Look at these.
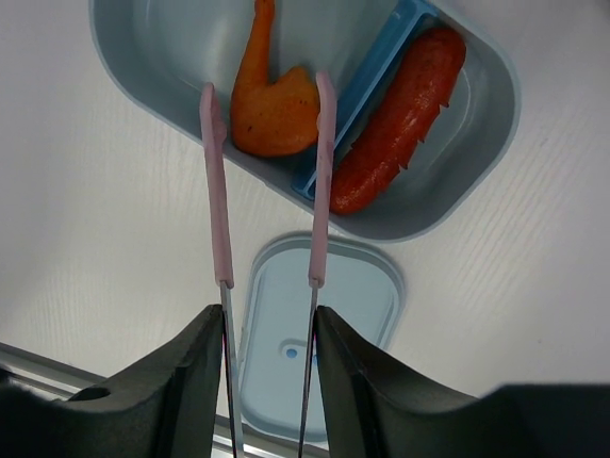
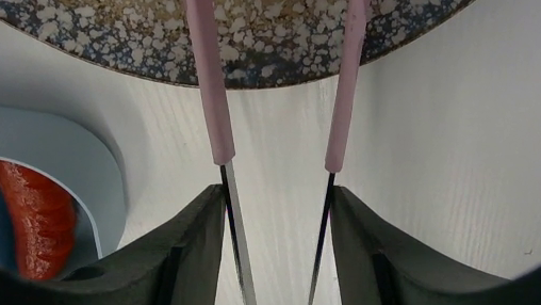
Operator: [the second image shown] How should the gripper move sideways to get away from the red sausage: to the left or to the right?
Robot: right
